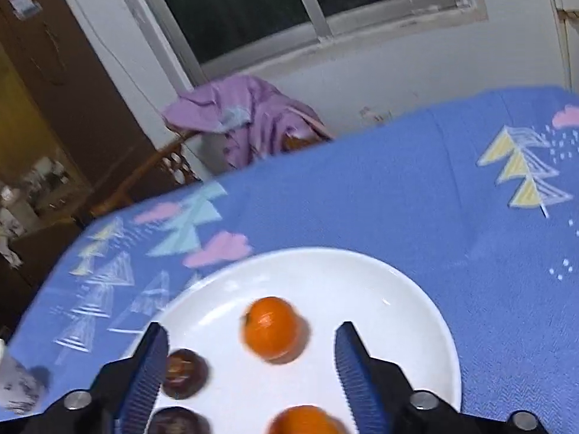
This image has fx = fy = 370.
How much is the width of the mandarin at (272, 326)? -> 4.0 cm
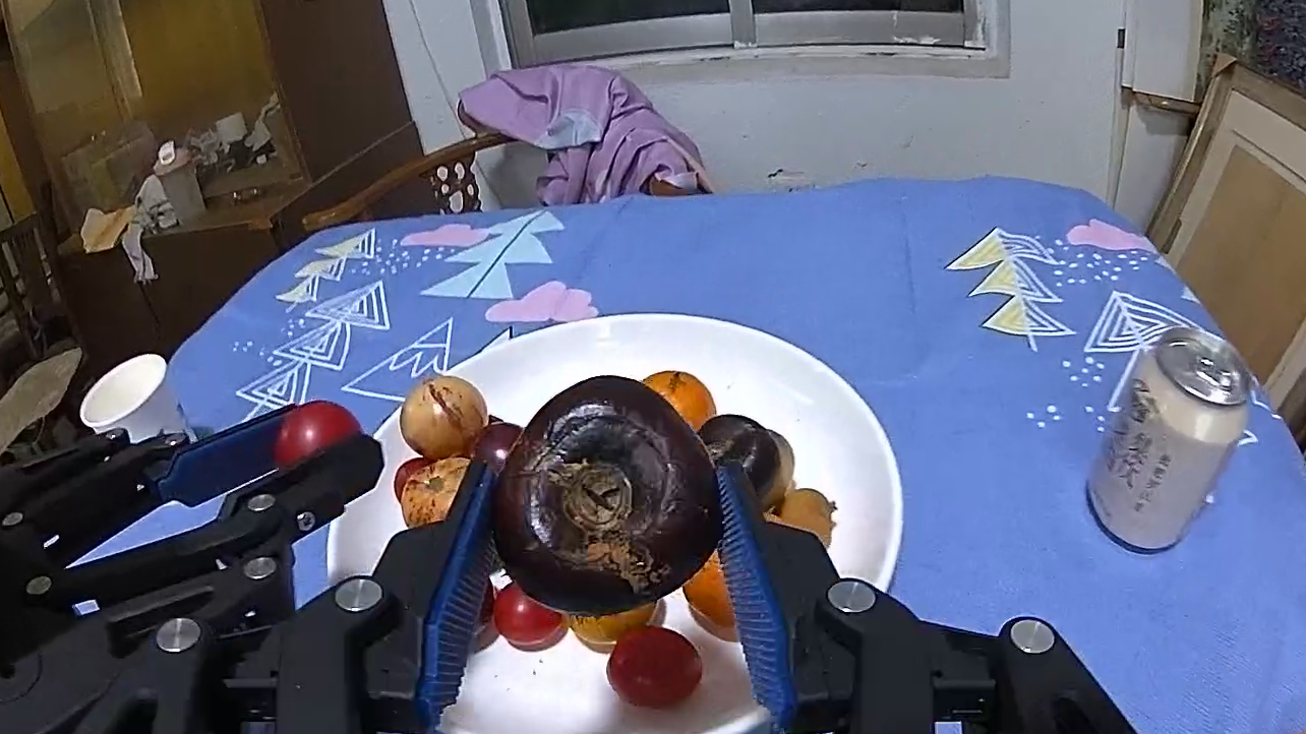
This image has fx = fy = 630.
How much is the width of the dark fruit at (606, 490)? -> 4.1 cm
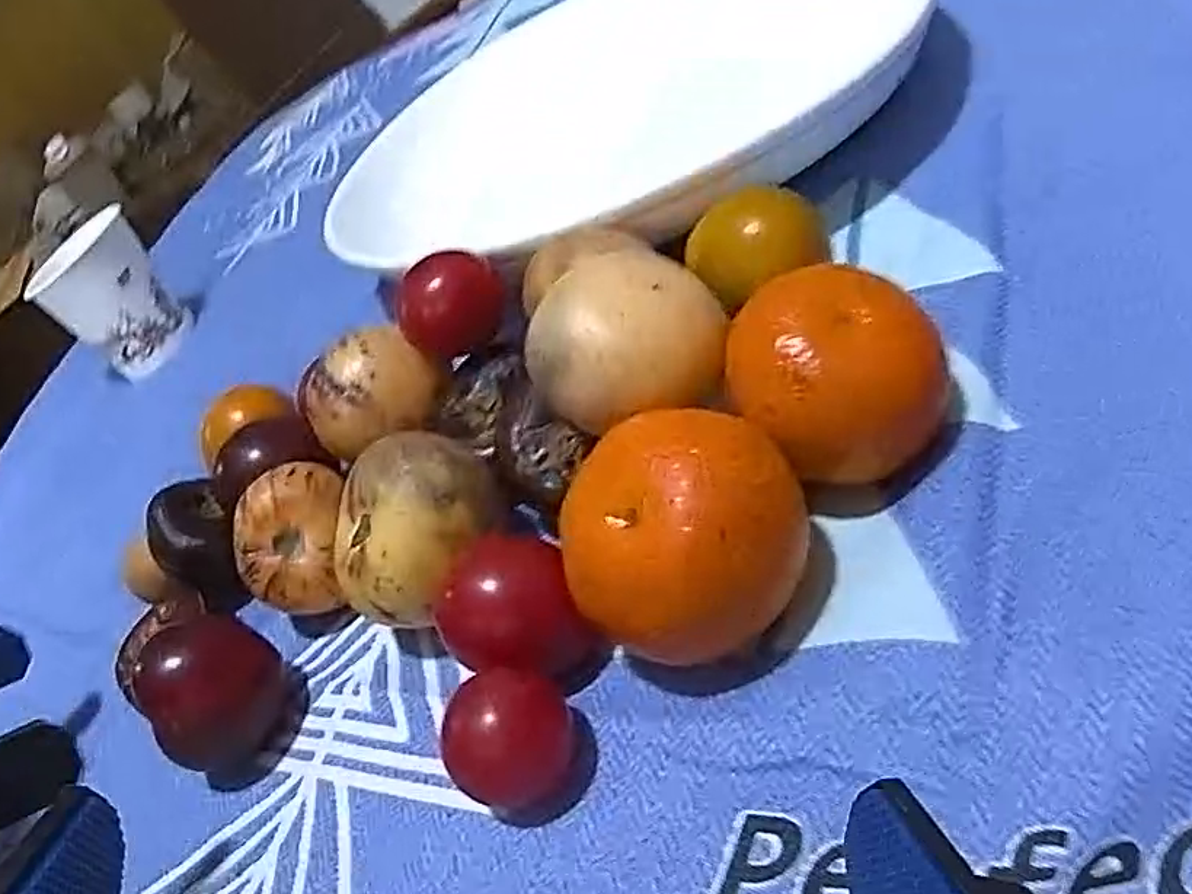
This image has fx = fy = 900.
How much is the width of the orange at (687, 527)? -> 4.5 cm
